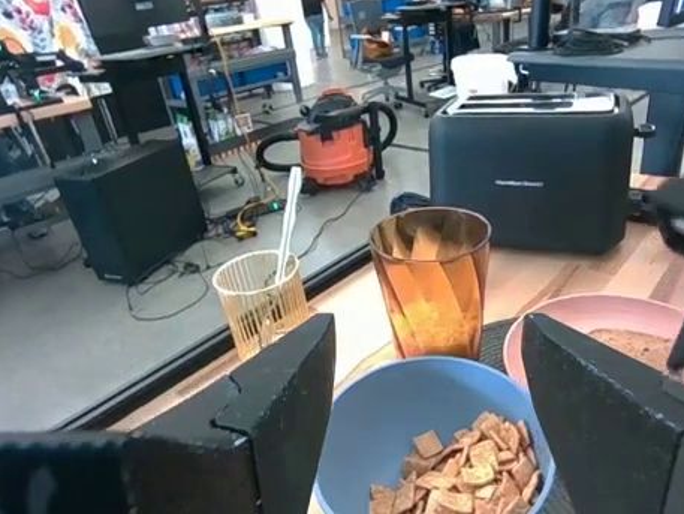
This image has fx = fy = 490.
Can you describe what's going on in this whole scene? A dark gripper reaches over a wooden table set with breakfast things, including a blue bowl of cereal squares, an amber tumbler, a pink dish with bread and a black toaster. Beyond the table is a workshop-like room with desks, cables on the floor and an orange-and-black vacuum.
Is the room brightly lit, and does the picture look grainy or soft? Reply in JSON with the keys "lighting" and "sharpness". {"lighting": "bright indoor light", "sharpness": "slightly soft"}
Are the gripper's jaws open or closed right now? They're open.
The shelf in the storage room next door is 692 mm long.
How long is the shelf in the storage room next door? 692 mm
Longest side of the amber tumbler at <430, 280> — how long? It comes to about 12 cm.
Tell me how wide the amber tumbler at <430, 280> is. Somewhere near 8 cm.
